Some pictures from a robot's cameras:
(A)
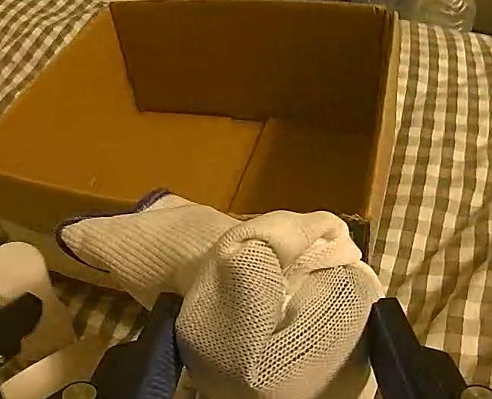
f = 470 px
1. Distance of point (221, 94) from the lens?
37.6 centimeters.
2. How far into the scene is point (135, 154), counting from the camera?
37.5 centimeters.
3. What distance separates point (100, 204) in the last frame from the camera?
20.8 centimeters.
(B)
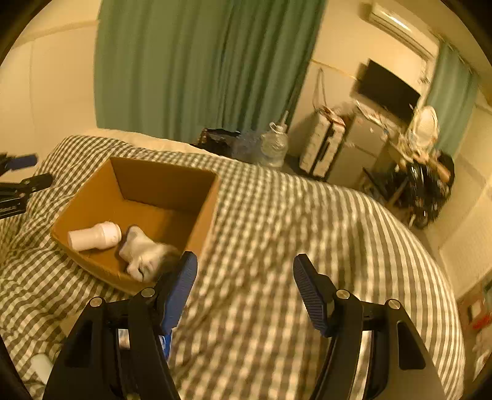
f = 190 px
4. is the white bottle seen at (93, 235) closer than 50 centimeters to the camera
Yes.
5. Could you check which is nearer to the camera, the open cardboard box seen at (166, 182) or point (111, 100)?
The open cardboard box seen at (166, 182).
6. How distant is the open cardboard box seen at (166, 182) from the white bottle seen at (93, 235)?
15.8 centimeters.
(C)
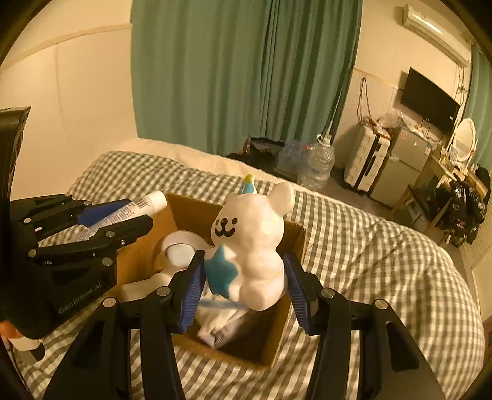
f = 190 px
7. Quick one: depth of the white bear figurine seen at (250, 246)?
9.0 centimeters.
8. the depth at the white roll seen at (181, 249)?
26.9 centimeters.
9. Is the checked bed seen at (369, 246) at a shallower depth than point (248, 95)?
Yes.
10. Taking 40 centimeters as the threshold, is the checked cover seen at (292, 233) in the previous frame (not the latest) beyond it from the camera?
No.
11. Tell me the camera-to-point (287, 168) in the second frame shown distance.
187.0 centimeters.
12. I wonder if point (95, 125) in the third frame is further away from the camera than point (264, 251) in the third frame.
Yes.
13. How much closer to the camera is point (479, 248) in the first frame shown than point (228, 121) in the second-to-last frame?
190.0 centimeters.
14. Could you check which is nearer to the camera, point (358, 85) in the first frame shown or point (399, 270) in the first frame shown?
Point (399, 270) in the first frame shown.
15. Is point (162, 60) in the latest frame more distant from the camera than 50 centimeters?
Yes.
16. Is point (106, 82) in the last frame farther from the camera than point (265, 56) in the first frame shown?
Yes.
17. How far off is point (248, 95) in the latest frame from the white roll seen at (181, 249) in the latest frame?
185.4 centimeters.
